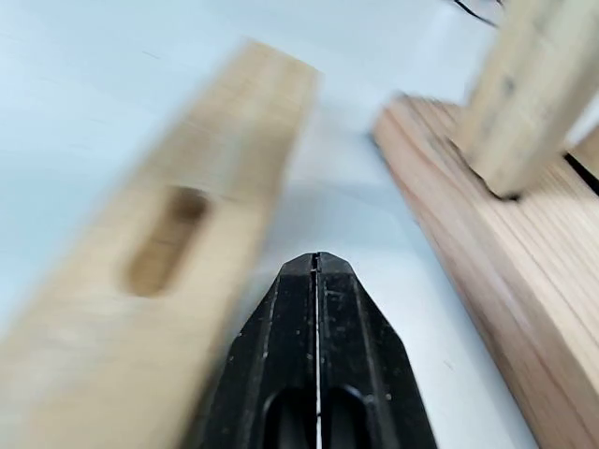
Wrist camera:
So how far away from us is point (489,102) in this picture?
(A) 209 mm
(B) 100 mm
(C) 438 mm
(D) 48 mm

B

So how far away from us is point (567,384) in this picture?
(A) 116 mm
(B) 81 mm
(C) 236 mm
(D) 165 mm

B

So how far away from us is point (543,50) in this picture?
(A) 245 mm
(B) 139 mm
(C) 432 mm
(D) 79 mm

D

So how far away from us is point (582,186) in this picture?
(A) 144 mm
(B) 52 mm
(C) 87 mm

A

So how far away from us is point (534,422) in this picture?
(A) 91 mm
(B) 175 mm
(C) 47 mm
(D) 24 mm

A

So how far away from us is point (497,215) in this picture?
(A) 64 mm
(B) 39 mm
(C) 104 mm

C

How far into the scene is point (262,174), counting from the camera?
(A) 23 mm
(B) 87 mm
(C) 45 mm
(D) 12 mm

B

